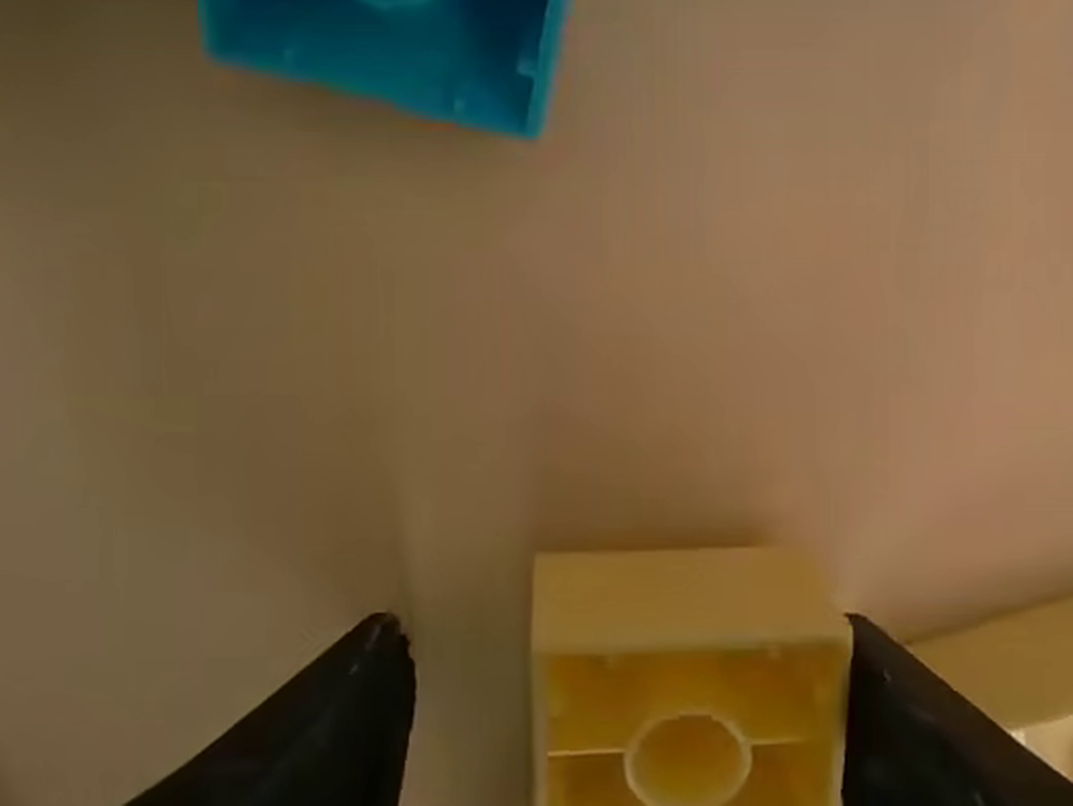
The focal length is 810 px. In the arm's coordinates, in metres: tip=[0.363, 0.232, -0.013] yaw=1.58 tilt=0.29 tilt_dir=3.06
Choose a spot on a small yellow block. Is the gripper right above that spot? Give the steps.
Small yellow block: at (683, 601)
Where the gripper would land: (613, 660)
Gap right in the picture ~ 0.008 m
Gap up in the picture ~ 0.009 m
Picture right, in the arm's axes = (cos(yaw), sin(yaw)) = (cos(1.58), sin(1.58)) = (-0.009, 1.000)
Picture up, in the arm's axes = (-sin(yaw), cos(yaw)) = (-1.000, -0.009)
Move = gap right * picture right + gap up * picture up = 0.008 * (-0.009, 1.000) + 0.009 * (-1.000, -0.009) = (-0.009, 0.008) m
New position = tip + move = (0.363, 0.232) + (-0.009, 0.008) = (0.354, 0.240) m
Length of the move = sqrt((-0.009)**2 + 0.008**2) = 0.012 m
Lined up (within 0.02 m)? 0.012 < 0.02, so yes
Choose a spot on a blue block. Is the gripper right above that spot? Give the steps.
Blue block: at (395, 5)
Where the gripper would land: (613, 660)
Gap right in the picture ~ -0.018 m
Gap up in the picture ~ 0.069 m
Picture right, in the arm's axes = (cos(yaw), sin(yaw)) = (cos(1.58), sin(1.58)) = (-0.009, 1.000)
Picture up, in the arm's axes = (-sin(yaw), cos(yaw)) = (-1.000, -0.009)
Move = gap right * picture right + gap up * picture up = -0.018 * (-0.009, 1.000) + 0.069 * (-1.000, -0.009) = (-0.069, -0.019) m
New position = tip + move = (0.363, 0.232) + (-0.069, -0.019) = (0.294, 0.213) m
Length of the move = sqrt((-0.069)**2 + (-0.019)**2) = 0.072 m
Lined up (within 0.02 m)? 0.072 >= 0.02, so no
